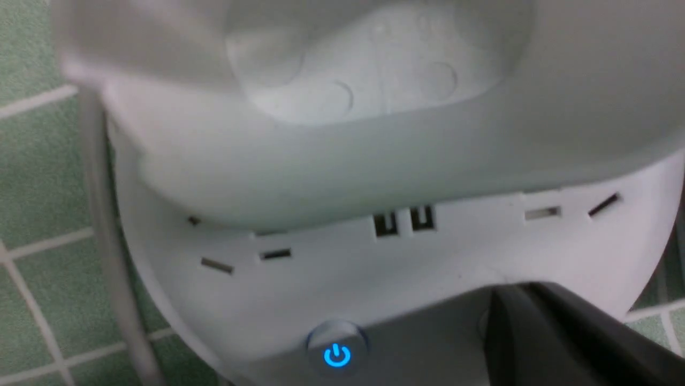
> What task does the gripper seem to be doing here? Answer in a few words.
Possibly pressing the appliance's power button.
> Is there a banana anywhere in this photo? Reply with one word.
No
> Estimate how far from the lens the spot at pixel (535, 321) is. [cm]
Its depth is about 9.8 centimetres.
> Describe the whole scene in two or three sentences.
A close-up view shows a pale plastic appliance with a rounded base, several small slots and a glowing blue power symbol on a round button. A pale cord or tube runs down its left side, and a dark object, likely part of the gripper, reaches in from the lower right. The surface beneath is covered in green squares separated by light lines.
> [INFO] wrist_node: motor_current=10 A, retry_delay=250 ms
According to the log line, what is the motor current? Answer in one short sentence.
The motor current is 10 A.
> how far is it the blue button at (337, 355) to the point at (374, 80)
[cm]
Best guess: 6.7 centimetres.
